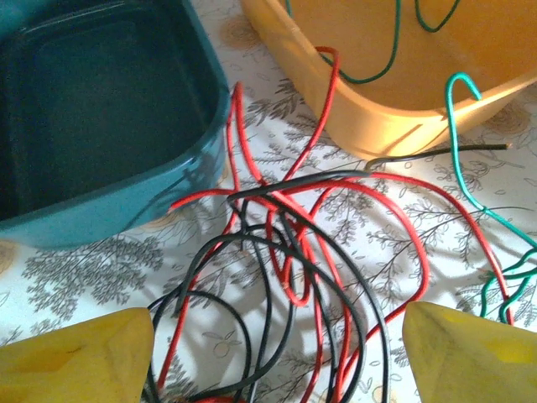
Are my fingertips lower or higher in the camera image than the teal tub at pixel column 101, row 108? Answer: Lower.
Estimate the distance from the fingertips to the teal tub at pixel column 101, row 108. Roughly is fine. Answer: Roughly 23 centimetres.
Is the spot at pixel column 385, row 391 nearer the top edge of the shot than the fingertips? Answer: No.
